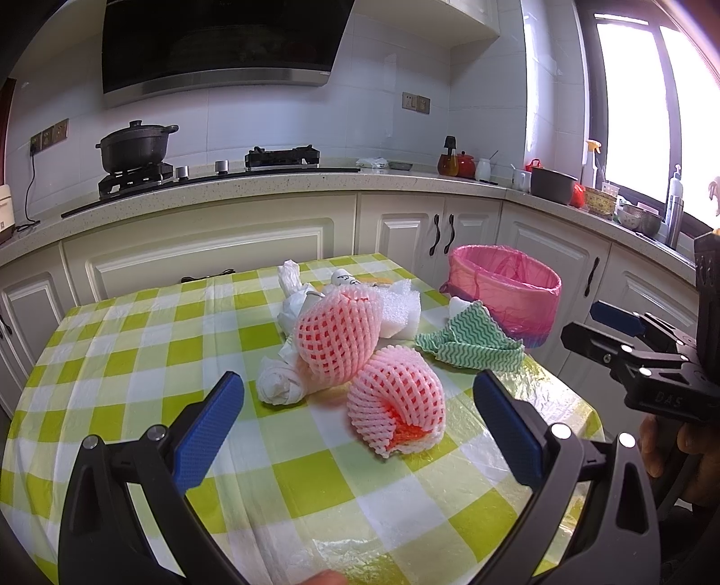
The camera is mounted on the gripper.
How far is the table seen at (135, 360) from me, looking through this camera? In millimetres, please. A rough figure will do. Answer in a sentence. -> By my estimate, the table seen at (135, 360) is 293mm from the camera.
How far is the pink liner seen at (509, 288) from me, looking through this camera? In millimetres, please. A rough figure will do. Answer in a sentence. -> By my estimate, the pink liner seen at (509, 288) is 404mm from the camera.
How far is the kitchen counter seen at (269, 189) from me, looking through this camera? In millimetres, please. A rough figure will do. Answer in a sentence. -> By my estimate, the kitchen counter seen at (269, 189) is 517mm from the camera.
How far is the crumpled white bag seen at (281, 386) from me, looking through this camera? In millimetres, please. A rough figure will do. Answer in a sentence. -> By my estimate, the crumpled white bag seen at (281, 386) is 252mm from the camera.
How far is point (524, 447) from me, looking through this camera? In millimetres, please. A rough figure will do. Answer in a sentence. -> By my estimate, point (524, 447) is 67mm from the camera.
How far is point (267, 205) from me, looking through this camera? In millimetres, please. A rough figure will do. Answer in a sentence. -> By my estimate, point (267, 205) is 554mm from the camera.
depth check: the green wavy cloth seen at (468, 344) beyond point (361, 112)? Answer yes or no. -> No.
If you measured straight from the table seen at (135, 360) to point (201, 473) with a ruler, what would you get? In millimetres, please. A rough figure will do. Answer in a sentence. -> In the real scene, the table seen at (135, 360) and point (201, 473) are separated by 348mm, point to point.
